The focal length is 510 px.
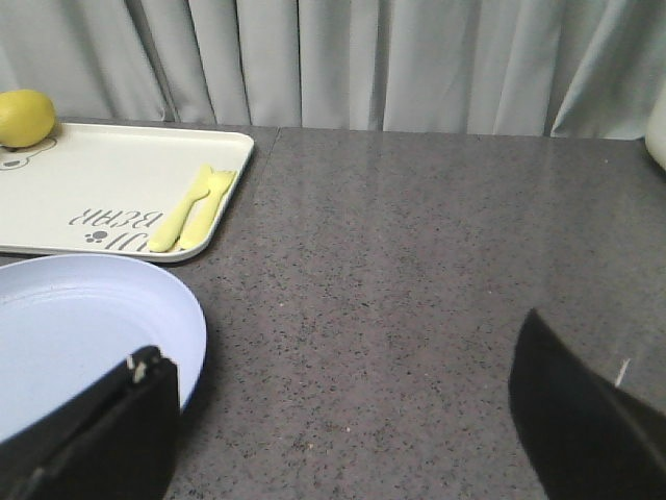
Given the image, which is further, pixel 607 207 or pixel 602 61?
pixel 602 61

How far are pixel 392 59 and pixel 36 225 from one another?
43.7 centimetres

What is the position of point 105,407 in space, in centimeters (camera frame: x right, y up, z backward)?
(-3.8, -2.9, -8.7)

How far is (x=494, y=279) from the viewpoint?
1.444ft

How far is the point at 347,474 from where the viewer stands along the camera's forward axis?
0.294 metres

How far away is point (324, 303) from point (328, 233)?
9.9 cm

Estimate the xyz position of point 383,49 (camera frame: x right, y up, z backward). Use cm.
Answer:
(6.7, 23.4, -63.9)

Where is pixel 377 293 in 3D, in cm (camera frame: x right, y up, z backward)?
(3.9, -4.6, -42.2)

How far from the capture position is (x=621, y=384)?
0.350 metres

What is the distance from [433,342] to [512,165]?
323mm

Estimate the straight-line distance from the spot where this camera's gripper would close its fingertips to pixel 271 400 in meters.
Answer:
0.234

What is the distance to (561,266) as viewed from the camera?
0.457 m

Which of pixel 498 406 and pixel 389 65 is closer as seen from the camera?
pixel 498 406

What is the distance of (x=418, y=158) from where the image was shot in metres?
0.629

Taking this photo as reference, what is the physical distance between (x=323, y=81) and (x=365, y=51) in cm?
6.6

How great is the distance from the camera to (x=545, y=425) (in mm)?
99

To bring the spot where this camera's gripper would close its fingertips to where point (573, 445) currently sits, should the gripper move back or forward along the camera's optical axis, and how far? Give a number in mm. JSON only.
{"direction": "back", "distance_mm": 27}

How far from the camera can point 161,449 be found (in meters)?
0.108

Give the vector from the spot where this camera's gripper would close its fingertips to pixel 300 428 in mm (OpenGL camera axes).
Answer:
(-21, -86, -201)

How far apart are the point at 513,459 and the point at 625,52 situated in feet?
1.794

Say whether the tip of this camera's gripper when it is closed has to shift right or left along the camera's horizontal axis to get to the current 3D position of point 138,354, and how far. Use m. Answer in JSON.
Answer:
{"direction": "left", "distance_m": 0.043}

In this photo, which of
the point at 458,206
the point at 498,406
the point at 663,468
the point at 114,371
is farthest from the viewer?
the point at 458,206

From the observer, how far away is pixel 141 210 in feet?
1.689

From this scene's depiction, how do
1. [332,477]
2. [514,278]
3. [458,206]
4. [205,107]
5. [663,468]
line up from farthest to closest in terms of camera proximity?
[205,107]
[458,206]
[514,278]
[332,477]
[663,468]

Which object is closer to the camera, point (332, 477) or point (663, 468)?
point (663, 468)

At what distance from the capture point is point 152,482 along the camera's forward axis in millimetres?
104

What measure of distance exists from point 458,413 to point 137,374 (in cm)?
27.3
